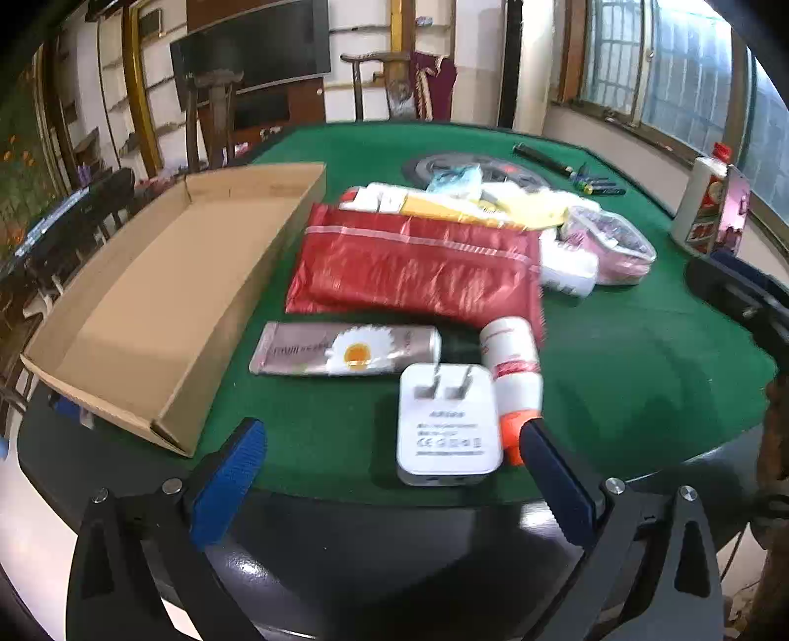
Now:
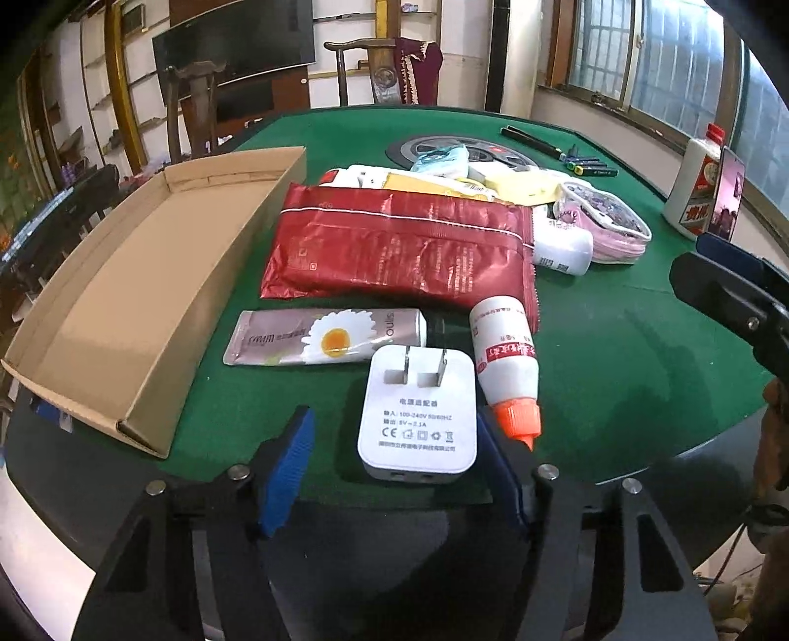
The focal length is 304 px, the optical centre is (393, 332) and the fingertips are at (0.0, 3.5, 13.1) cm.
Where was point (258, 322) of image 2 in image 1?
[283, 333]
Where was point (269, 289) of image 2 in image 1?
[294, 304]
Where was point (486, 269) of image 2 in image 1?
[497, 291]
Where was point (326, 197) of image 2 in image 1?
[348, 219]
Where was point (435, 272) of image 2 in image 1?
[449, 293]
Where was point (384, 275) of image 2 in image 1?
[403, 295]
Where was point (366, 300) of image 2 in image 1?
[385, 317]
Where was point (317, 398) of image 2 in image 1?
[343, 408]
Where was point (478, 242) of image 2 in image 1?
[489, 266]
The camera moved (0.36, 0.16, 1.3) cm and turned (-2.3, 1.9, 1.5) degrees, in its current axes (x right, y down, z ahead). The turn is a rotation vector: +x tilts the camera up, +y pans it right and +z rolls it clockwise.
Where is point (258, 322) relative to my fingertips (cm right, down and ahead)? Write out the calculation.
Match in image 1: (283, 333)
Lens distortion: too large to triangulate
Depth by eye ≈ 14.6 cm
Right of the camera ≈ -7.0 cm
Down from the camera ≈ -0.5 cm
Offset = (right, down, depth) − fingertips = (-7.0, -0.5, 14.6) − (0.0, 3.5, 13.1) = (-7.0, -4.0, 1.5) cm
Would the fingertips close on that exact spot? no
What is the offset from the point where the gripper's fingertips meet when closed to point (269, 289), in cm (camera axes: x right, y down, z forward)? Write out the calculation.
Match in image 1: (294, 304)
Lens distortion: too large to triangulate
Depth by eye ≈ 15.3 cm
Right of the camera ≈ -6.7 cm
Down from the camera ≈ -2.3 cm
Offset = (right, down, depth) − fingertips = (-6.7, -2.3, 15.3) − (0.0, 3.5, 13.1) = (-6.7, -5.8, 2.2) cm
Would the fingertips close on that exact spot? no
